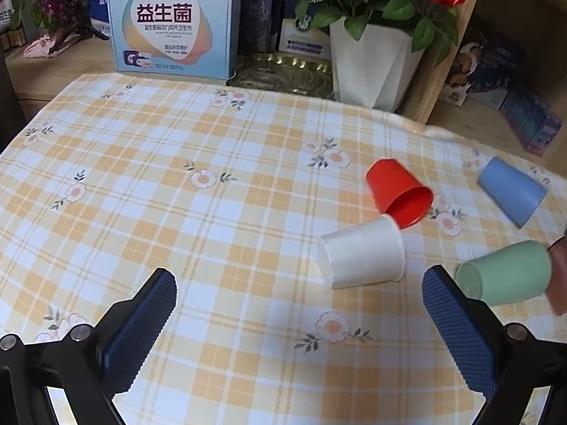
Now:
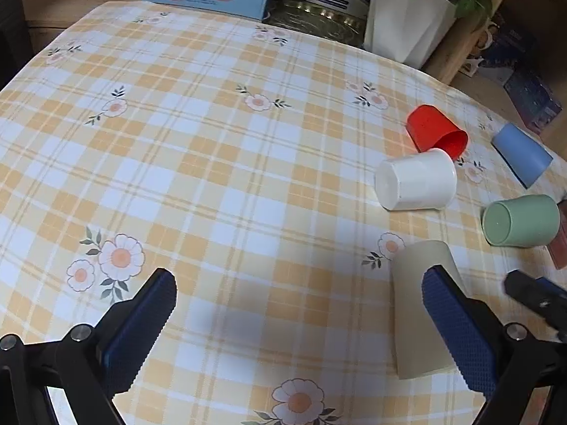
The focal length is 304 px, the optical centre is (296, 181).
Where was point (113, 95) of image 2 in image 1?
[75, 179]
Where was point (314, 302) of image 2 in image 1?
[239, 385]
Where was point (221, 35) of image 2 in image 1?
[179, 105]
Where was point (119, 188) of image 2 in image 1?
[74, 272]
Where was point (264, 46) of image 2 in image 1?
[219, 113]
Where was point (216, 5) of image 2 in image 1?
[183, 69]
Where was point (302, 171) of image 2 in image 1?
[239, 252]
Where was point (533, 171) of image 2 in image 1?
[525, 208]
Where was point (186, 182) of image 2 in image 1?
[128, 267]
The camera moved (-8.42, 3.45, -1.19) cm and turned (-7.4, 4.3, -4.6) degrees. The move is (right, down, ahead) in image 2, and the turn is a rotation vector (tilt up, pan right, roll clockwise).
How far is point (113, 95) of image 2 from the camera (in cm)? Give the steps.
Match in image 1: (75, 179)
Lens distortion: too large to triangulate
Depth ~ 28.5 cm
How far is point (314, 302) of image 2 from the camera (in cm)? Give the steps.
Match in image 1: (239, 385)
Lens distortion: too large to triangulate
Depth ~ 21.9 cm
